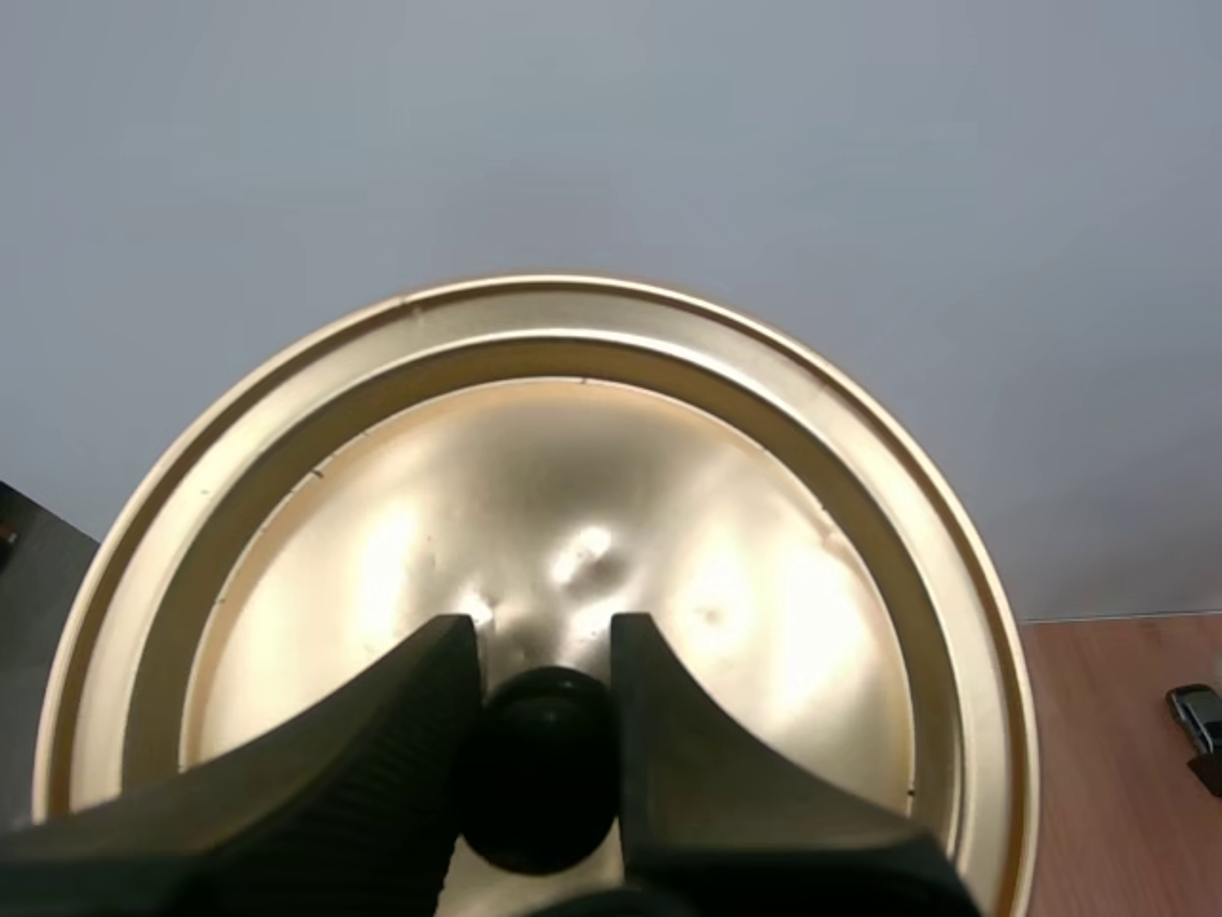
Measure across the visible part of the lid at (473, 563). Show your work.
True span: about 16.0 cm
Opposite edges: (113, 528), (1008, 616)
Span in pixels = sqrt((1008 - 113)^2 + (616 - 528)^2) = 899 px
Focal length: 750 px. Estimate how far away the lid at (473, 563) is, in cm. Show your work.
Distance = focal length * true span / span in pixels = 750 * 16.0 / 899 = 13.3 cm
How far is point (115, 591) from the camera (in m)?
0.13
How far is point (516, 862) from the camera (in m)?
0.10
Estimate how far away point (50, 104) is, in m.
0.25
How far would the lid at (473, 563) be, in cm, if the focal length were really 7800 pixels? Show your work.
Distance = focal length * true span / span in pixels = 7800 * 16.0 / 899 = 138.8 cm
